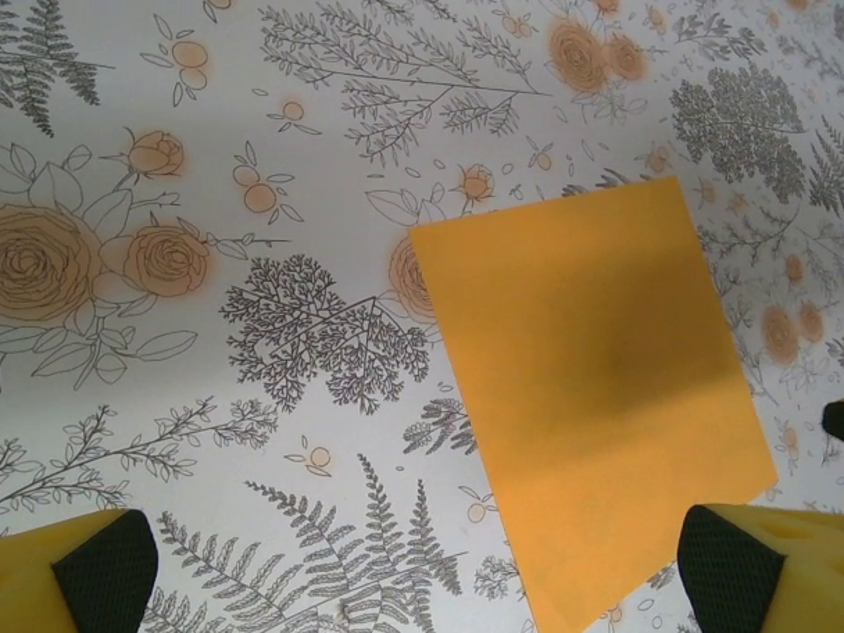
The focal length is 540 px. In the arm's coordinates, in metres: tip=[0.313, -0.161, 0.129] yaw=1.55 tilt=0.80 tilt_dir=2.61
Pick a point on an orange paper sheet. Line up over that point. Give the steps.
Orange paper sheet: pixel (601, 382)
Going straight down, the gripper lands at: (268, 495)
Offset right in the image ≈ 0.165 m
Offset up in the image ≈ 0.048 m
Image right, in the arm's axes = (cos(yaw), sin(yaw)) = (cos(1.55), sin(1.55)) = (0.021, 1.000)
Image up, in the arm's axes = (-sin(yaw), cos(yaw)) = (-1.000, 0.021)
Move = offset right × image right + offset up × image up = 0.165 × (0.021, 1.000) + 0.048 × (-1.000, 0.021) = (-0.045, 0.166) m
Goal = tip + move = (0.313, -0.161) + (-0.045, 0.166) = (0.268, 0.005) m
Distance to move = √((-0.045)² + 0.166²) = 0.172 m
Lined up before the move (within 0.02 m)? 0.172 ≥ 0.02, so no
